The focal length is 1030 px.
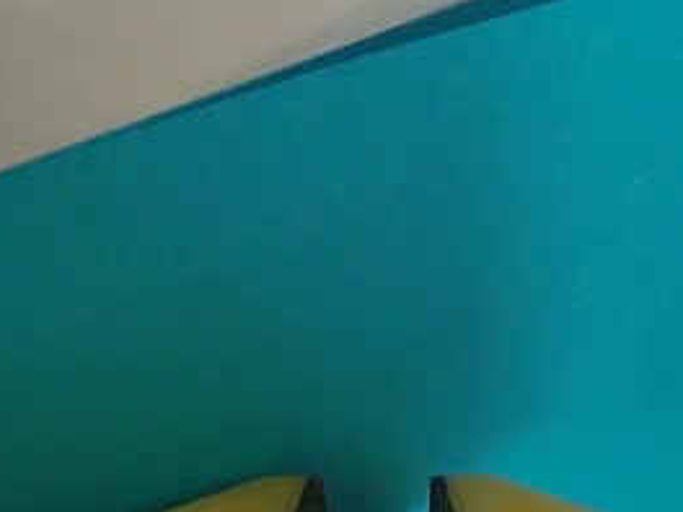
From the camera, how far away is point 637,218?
10.5cm

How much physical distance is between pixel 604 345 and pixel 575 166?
0.071ft

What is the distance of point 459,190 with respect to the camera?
0.303 ft

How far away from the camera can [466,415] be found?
0.102 meters

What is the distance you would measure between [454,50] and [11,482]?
1.94 inches

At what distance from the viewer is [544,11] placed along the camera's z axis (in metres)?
0.090

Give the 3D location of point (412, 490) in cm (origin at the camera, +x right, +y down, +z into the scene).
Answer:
(0.7, 2.2, 10.1)

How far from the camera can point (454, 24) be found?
0.088 metres

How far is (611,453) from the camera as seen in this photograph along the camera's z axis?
116 millimetres

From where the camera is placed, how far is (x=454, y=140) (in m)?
0.090

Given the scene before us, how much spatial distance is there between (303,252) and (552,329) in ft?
0.103

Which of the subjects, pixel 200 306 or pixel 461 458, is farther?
pixel 461 458

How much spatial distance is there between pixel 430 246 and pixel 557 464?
0.109 ft

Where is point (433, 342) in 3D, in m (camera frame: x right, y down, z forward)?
(0.009, 0.008, 0.097)

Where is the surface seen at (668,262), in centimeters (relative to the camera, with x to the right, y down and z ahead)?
(3.5, 0.1, 10.9)

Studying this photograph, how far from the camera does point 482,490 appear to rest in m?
0.087

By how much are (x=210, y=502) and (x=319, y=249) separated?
22 millimetres

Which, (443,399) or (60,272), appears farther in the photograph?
(443,399)

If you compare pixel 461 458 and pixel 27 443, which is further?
pixel 461 458

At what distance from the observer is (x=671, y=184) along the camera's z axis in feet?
0.344

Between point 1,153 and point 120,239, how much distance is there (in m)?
0.011
